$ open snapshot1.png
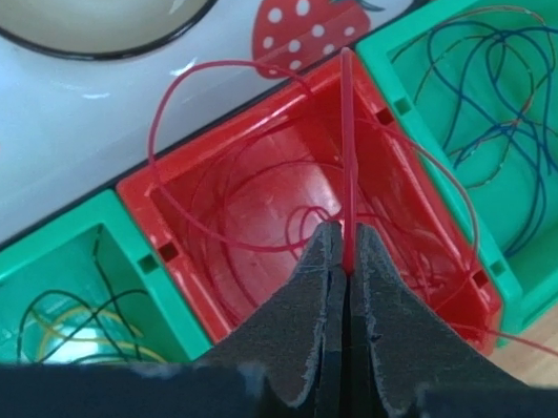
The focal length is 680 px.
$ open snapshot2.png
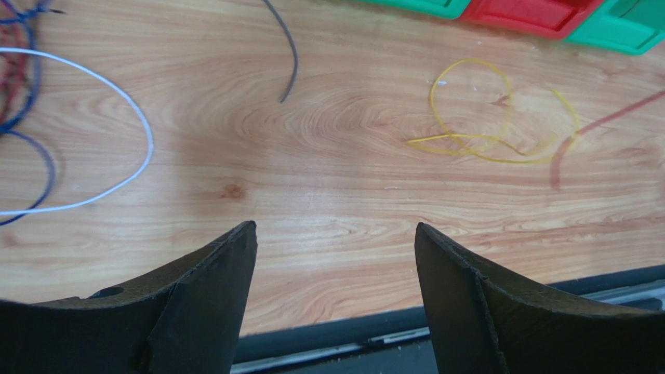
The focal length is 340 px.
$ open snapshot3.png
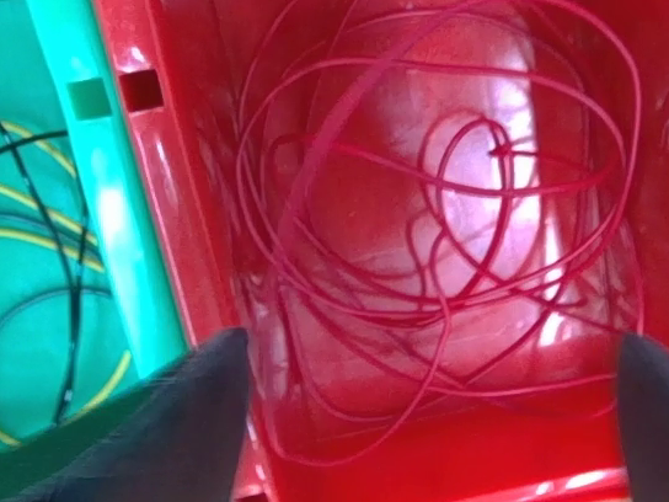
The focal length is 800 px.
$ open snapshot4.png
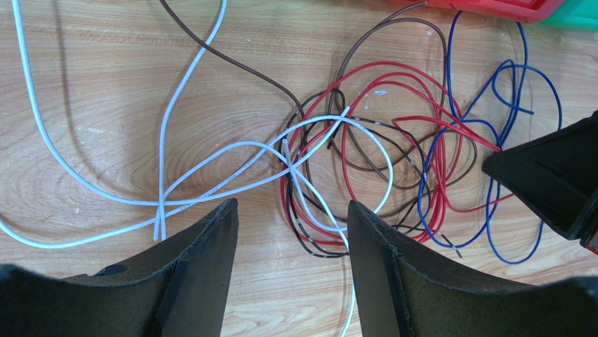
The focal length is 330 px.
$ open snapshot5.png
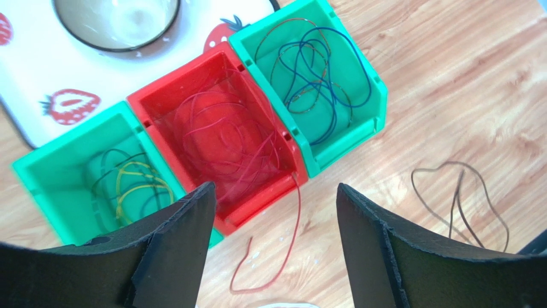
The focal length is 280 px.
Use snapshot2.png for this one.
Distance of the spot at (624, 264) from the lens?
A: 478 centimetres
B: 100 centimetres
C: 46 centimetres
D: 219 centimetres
C
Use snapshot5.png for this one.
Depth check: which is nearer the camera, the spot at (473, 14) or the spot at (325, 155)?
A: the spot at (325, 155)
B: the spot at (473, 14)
A
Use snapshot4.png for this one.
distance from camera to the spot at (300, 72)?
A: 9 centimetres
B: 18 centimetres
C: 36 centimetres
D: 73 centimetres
B
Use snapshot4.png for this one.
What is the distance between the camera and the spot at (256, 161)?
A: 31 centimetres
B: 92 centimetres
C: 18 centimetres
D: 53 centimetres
C
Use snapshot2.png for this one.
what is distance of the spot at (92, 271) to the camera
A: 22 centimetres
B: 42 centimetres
A
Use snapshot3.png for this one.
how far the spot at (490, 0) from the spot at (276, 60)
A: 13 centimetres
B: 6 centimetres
B
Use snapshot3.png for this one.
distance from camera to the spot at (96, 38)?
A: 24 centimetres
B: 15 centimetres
B
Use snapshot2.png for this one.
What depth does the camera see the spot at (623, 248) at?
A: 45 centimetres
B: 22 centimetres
A
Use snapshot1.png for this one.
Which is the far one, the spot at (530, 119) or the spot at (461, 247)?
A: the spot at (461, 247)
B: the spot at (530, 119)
B
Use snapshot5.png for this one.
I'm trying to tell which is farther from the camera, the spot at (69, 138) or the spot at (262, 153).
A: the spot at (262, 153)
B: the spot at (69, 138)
A
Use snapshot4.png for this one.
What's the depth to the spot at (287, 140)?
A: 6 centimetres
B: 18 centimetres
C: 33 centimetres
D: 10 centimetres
B
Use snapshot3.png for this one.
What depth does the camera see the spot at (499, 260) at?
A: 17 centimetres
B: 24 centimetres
B
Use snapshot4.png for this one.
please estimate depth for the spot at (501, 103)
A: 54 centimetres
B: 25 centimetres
B
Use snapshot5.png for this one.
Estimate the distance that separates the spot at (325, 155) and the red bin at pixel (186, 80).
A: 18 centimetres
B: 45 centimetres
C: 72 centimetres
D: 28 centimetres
A
